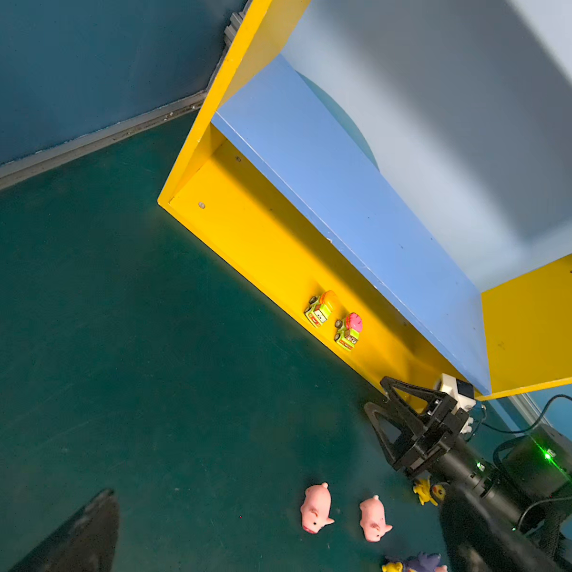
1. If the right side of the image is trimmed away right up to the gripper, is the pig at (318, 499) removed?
yes
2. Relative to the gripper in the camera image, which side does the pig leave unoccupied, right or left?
left
